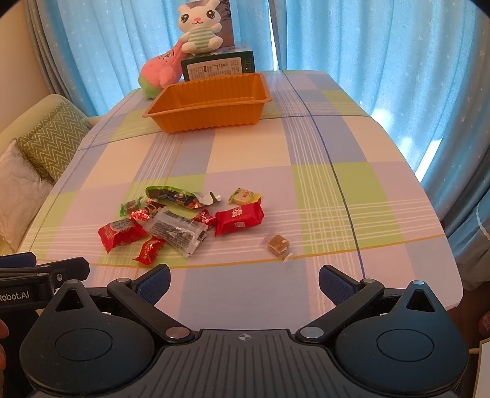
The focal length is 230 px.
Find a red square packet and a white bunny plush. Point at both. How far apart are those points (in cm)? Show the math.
Red square packet: at (242, 217), depth ≈ 28.5 cm
White bunny plush: at (199, 22), depth ≈ 46.3 cm
Difference across the image ≈ 54.0 cm
Depth difference = 46.3 - 28.5 = 17.8 cm
Distance = sqrt(difference across the image^2 + depth difference^2) = sqrt(54.0^2 + 17.8^2) = 56.9 cm
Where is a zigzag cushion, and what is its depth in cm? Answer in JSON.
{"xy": [53, 145], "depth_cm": 87.4}
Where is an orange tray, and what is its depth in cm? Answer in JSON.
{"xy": [203, 94], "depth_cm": 56.1}
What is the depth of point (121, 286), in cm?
8.0
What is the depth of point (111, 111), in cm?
66.5
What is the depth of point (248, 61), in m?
0.532
